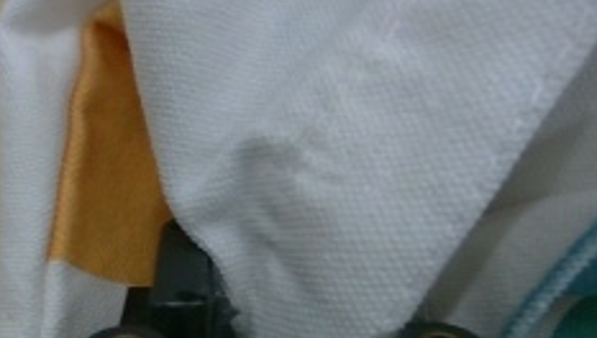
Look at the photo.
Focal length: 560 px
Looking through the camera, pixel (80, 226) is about 10.4 cm away.
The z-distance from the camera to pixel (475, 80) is 8.5 cm.
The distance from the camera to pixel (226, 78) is 10.3 cm.
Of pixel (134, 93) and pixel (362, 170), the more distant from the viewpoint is pixel (134, 93).
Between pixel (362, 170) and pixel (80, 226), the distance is 5.6 cm.
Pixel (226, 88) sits 10.2 cm from the camera.
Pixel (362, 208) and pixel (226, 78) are 3.7 cm apart.
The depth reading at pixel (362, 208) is 8.4 cm.
